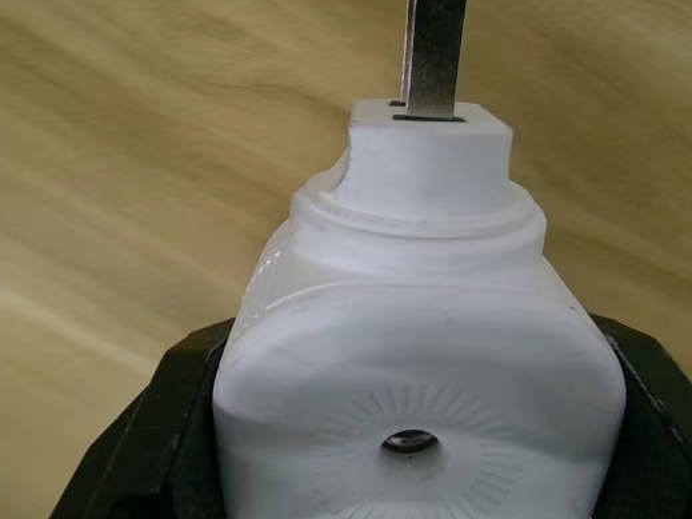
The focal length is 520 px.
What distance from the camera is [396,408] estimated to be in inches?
2.66

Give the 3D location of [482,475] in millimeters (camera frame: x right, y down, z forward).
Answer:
(19, 31, 73)

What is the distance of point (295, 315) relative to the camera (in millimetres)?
64

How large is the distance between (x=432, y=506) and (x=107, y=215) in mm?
99

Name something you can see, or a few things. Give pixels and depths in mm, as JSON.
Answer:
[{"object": "mosquito repellent heater", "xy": [420, 408], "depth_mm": 68}]

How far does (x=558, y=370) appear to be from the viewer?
65 millimetres

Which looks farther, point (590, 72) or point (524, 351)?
point (590, 72)

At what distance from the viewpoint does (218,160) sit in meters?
0.122

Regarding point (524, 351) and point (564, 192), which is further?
point (564, 192)

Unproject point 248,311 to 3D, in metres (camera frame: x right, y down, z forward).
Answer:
(-0.014, 0.007, 0.073)

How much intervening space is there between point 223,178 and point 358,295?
0.230 ft

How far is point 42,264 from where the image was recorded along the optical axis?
129 millimetres

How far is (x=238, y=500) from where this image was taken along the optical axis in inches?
2.92

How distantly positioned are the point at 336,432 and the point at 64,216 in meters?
0.095

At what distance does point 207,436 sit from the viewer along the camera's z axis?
7.1 cm

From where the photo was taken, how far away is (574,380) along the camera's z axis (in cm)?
6.6

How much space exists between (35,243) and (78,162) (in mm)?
24
